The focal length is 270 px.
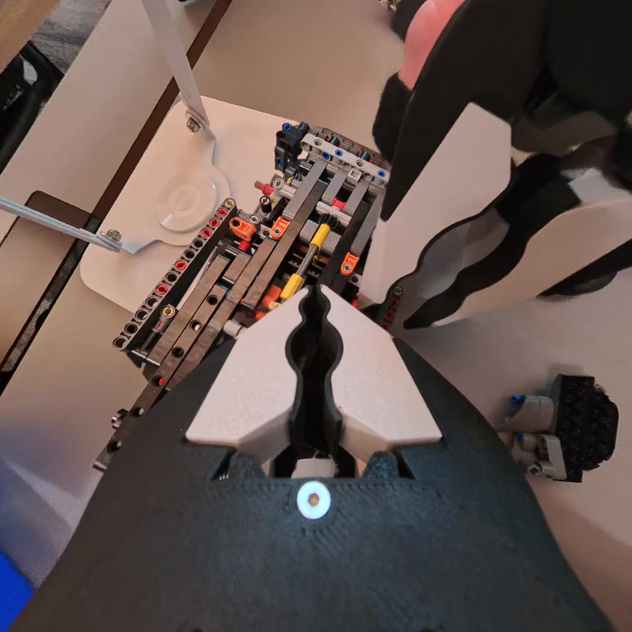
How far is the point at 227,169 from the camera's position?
25.4 centimetres

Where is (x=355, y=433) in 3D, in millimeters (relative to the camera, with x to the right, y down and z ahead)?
(10, 30, 68)

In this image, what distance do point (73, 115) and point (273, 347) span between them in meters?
0.431

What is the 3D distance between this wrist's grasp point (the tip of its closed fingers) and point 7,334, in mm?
335

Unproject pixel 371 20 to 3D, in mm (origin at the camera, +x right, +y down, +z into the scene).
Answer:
(54, -288, 258)

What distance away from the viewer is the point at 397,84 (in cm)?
9.4

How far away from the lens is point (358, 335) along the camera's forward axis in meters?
0.097

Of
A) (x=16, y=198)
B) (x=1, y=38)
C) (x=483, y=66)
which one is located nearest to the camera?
(x=483, y=66)

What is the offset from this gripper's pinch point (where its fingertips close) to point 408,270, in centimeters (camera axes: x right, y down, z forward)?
(3.9, -0.4, -3.9)

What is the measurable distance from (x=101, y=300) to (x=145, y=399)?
19.3cm

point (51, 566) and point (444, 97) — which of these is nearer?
point (444, 97)

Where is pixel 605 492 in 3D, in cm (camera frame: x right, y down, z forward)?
(17.5, 10.7, 16.0)

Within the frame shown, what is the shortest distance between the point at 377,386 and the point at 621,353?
204mm

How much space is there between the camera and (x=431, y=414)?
69 millimetres

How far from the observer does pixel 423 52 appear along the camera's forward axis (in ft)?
0.279

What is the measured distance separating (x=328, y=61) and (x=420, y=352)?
0.291 meters

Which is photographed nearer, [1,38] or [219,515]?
[219,515]

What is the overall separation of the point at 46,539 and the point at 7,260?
27.9 centimetres

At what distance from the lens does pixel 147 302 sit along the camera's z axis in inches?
5.28

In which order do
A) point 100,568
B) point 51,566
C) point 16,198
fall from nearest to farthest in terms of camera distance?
point 100,568, point 51,566, point 16,198

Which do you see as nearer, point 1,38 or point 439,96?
point 439,96

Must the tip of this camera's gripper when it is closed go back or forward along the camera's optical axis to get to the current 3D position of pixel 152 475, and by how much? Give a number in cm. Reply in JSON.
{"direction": "back", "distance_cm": 9.5}

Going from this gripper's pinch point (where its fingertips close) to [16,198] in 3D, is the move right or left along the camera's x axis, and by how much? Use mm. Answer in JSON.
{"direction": "left", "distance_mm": 345}

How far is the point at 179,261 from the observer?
0.141 meters

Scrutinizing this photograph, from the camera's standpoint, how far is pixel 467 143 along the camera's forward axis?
7.5 centimetres

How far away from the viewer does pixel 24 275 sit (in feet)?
0.919

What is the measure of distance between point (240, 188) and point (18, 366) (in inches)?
10.91
